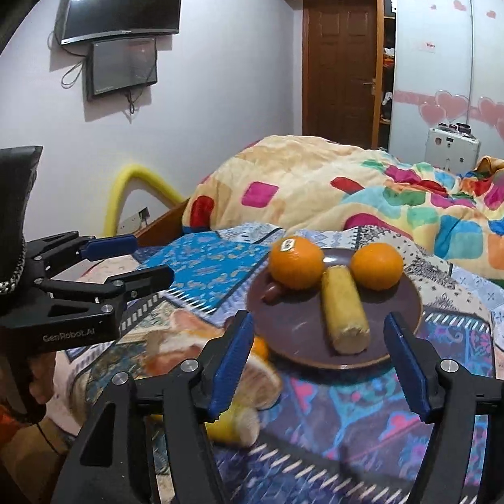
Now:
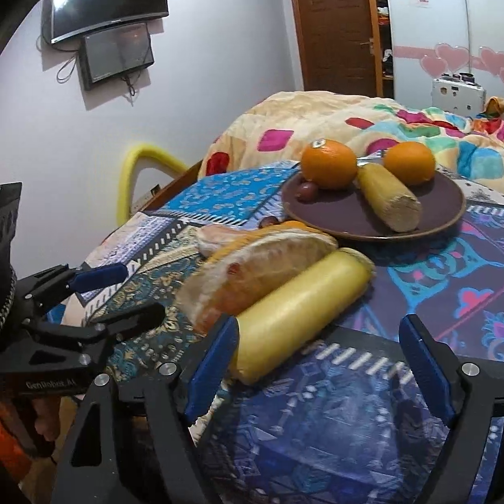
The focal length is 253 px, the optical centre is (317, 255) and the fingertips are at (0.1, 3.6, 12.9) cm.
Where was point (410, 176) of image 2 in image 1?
[374, 283]
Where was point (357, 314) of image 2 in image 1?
[295, 431]
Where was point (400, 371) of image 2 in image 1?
[323, 476]
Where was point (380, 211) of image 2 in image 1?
[332, 336]
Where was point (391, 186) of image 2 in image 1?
[345, 314]
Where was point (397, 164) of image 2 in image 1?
[362, 271]
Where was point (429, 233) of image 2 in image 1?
[370, 364]
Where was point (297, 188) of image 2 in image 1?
[263, 289]
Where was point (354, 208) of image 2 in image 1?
[313, 317]
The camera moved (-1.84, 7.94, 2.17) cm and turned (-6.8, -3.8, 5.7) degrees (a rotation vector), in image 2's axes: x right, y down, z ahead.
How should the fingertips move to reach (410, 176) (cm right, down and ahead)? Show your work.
Match in image 1: (374, 283)
Lens distortion: too large to triangulate
Estimated depth ≈ 25.6 cm
Right of the camera ≈ 10.3 cm
Down from the camera ≈ -8.7 cm
Offset = (right, down, depth) - fingertips = (10.3, -8.7, 25.6) - (0.1, 3.6, 12.9) = (10.2, -12.3, 12.7) cm
Between the fingers? no
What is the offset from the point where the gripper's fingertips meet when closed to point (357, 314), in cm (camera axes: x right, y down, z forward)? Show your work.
Match in image 1: (295, 431)
Lens distortion: too large to triangulate
Estimated depth ≈ 15.8 cm
Right of the camera ≈ 2.6 cm
Down from the camera ≈ 3.8 cm
Offset = (right, down, depth) - fingertips = (2.6, 3.8, 15.8) - (0.1, 3.6, 12.9) = (2.5, 0.2, 2.9) cm
Between the fingers? no
